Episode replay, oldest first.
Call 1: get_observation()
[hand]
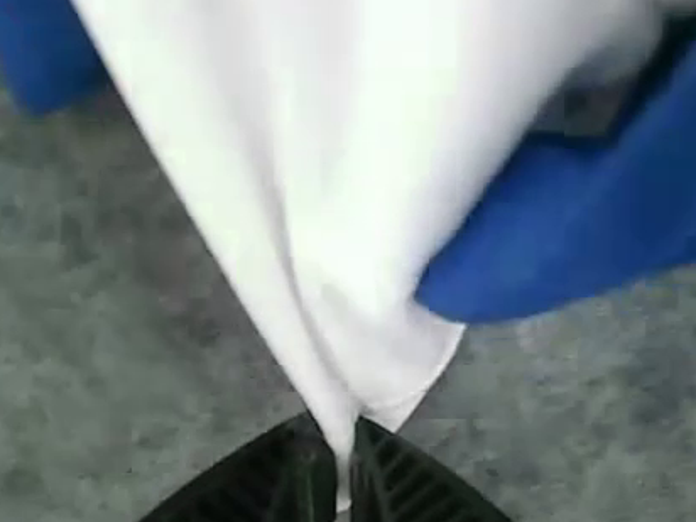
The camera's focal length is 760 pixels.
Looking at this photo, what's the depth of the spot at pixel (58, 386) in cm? 13.5cm
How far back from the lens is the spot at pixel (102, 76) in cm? 11.0cm
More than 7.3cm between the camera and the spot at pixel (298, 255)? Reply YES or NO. YES
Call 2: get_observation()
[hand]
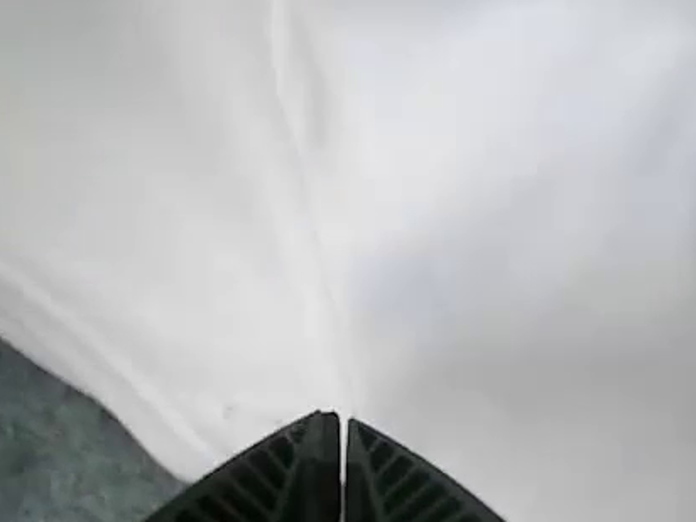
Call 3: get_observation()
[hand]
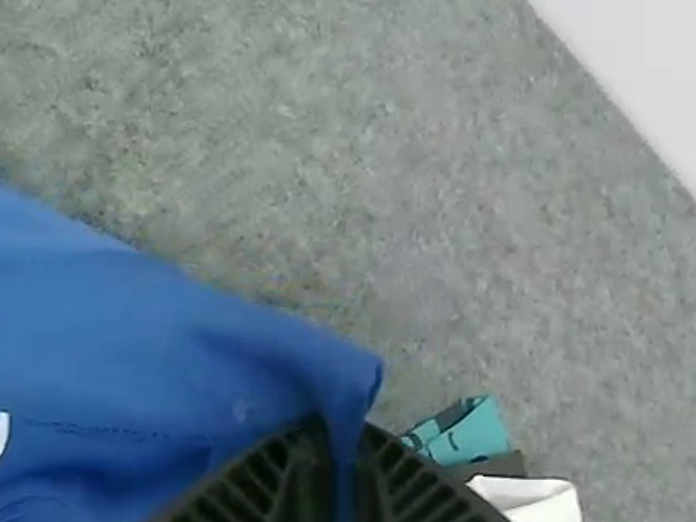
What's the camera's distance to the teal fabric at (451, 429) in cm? 37.0cm
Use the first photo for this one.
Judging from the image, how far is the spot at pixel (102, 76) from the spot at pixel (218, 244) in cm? 2.8cm
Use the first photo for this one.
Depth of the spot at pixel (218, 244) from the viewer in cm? 11.7cm
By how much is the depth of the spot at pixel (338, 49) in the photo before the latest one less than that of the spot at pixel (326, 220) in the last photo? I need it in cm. 22.2cm
